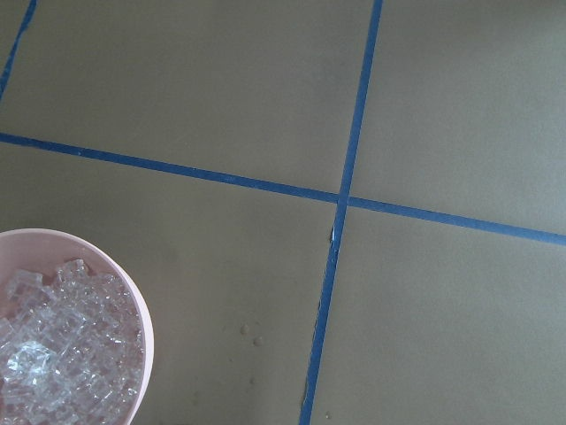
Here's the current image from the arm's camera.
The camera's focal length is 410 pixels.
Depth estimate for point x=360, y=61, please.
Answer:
18 inches
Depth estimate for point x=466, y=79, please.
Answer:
18 inches
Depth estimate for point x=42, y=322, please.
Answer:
14 inches
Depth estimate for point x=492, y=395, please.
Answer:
15 inches
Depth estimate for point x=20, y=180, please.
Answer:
17 inches
